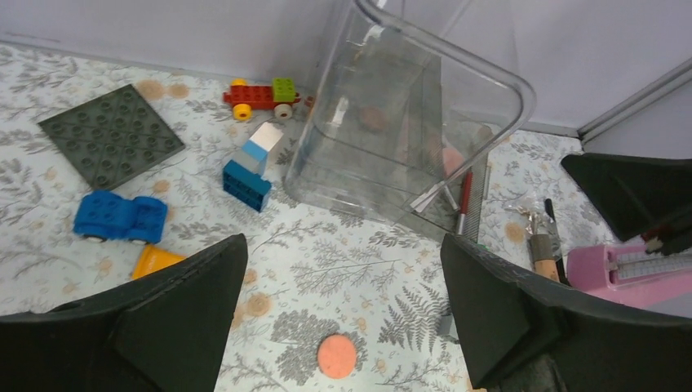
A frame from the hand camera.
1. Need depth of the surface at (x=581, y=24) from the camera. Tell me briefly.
The surface at (x=581, y=24) sits 54.0 centimetres from the camera.
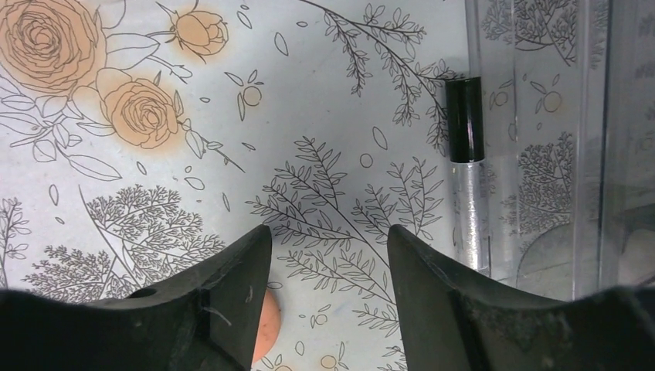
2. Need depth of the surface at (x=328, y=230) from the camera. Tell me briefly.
The surface at (x=328, y=230) sits 15.4 centimetres from the camera.
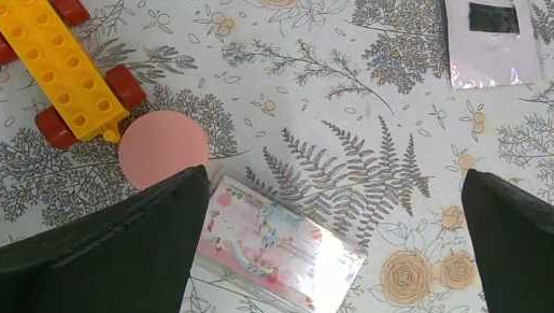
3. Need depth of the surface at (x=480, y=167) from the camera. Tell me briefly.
The surface at (x=480, y=167) sits 34.3 centimetres from the camera.
